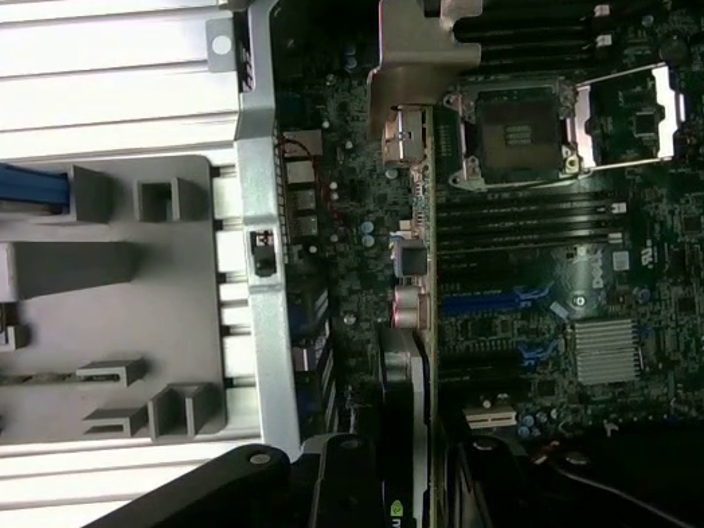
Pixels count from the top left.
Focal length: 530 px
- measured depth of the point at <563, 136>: 0.36 meters.
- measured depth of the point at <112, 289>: 0.40 meters.
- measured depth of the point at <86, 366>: 0.39 meters.
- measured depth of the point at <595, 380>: 0.37 meters.
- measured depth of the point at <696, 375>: 0.37 meters.
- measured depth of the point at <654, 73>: 0.32 meters.
